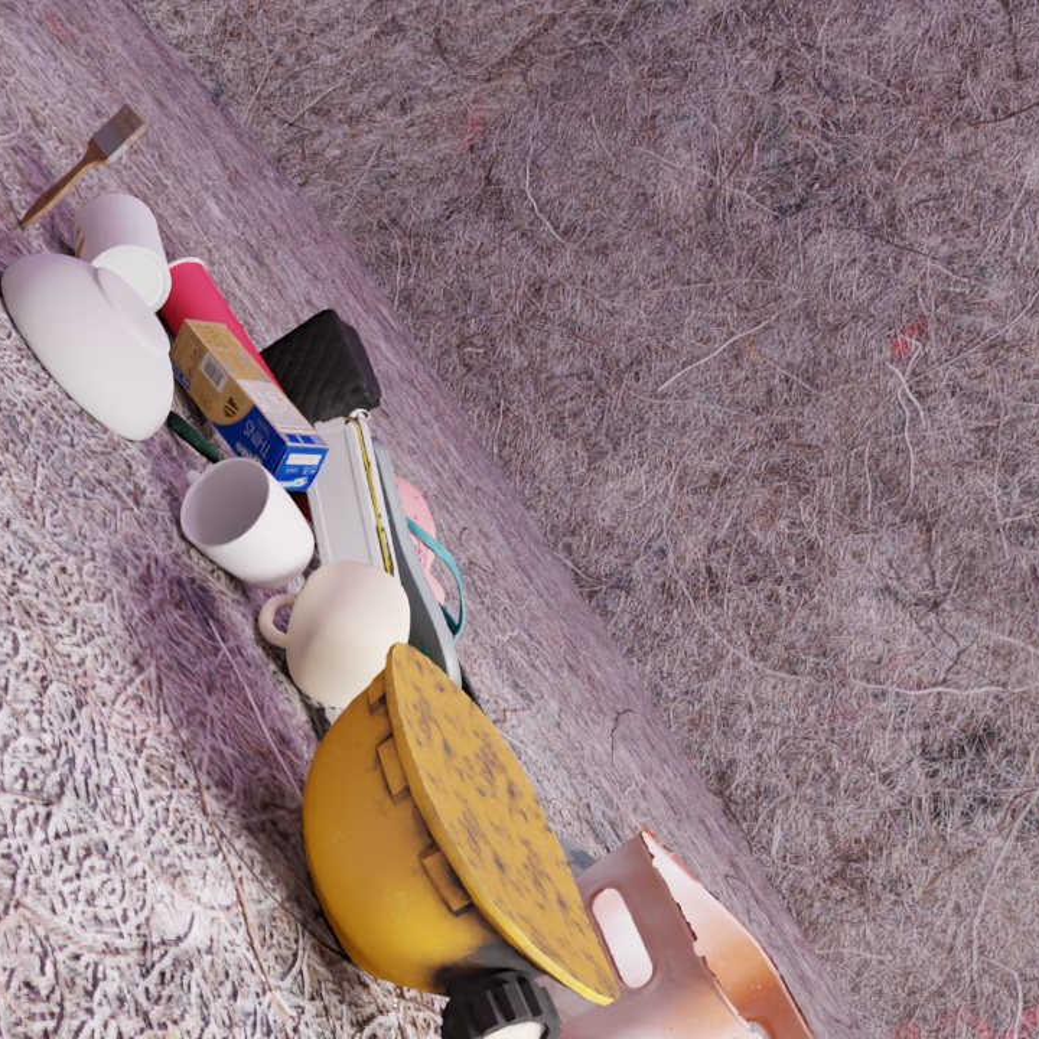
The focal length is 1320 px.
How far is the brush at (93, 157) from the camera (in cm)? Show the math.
Edge pixels: (19, 224), (137, 115)
Physical span parallel to the image plane: about 14.4 cm
Apparent span = sqrt((137 - 19)^2 + (224 - 115)^2) = 161 px
Distance from the camera = focal length * physical span / apparent span = 1320 * 14.4 / 161 = 118.1 cm
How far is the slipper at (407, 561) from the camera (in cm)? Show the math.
Edge pixels: (374, 437), (461, 685)
Physical span parallel to the image plane: about 25.5 cm
Apparent span = sqrt((461 - 374)^2 + (685 - 437)^2) = 263 px
Distance from the camera = focal length * physical span / apparent span = 1320 * 25.5 / 263 = 128.0 cm
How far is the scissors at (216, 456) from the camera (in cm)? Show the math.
Edge pixels: (166, 420), (302, 508)
Physical span parallel to the image plane: about 14.5 cm
Apparent span = sqrt((302 - 166)^2 + (508 - 420)^2) = 162 px
Distance from the camera = focal length * physical span / apparent span = 1320 * 14.5 / 162 = 118.1 cm
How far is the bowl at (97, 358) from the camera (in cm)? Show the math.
Edge pixels: (18, 259), (162, 428)
Physical span parallel to the image plane: about 18.0 cm
Apparent span = sqrt((162 - 18)^2 + (428 - 259)^2) = 222 px
Distance from the camera = focal length * physical span / apparent span = 1320 * 18.0 / 222 = 107.0 cm
